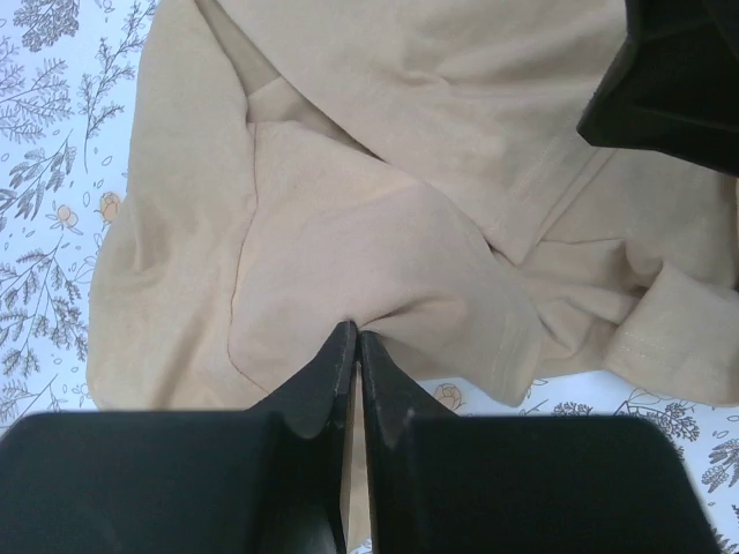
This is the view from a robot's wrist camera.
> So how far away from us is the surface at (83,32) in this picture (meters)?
0.260 m
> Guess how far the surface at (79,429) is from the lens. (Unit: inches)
1.3 in
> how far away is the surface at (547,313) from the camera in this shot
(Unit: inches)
9.0 in
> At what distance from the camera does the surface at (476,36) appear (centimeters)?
22.0 cm
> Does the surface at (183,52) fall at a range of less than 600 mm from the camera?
yes
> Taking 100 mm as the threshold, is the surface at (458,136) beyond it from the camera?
yes
